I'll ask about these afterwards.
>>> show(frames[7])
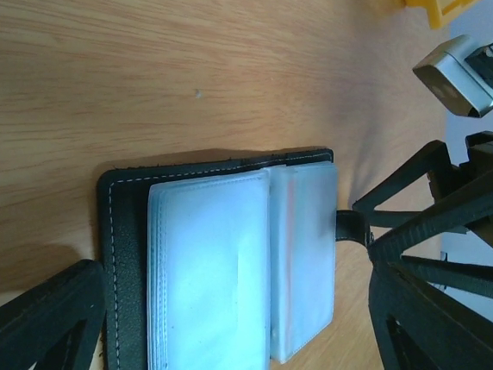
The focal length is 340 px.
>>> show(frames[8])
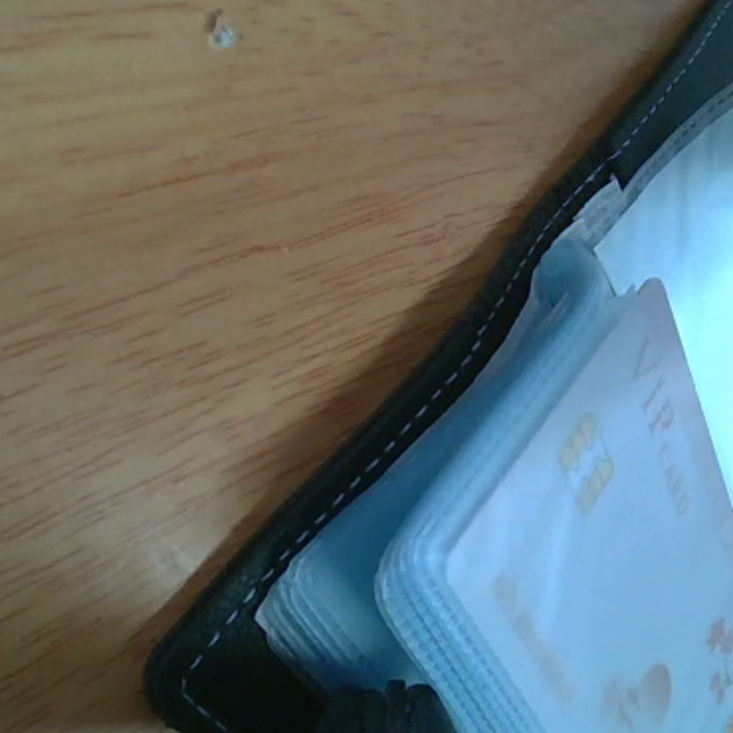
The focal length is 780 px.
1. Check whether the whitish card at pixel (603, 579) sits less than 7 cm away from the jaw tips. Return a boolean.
True
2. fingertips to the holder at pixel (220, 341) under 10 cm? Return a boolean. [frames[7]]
True
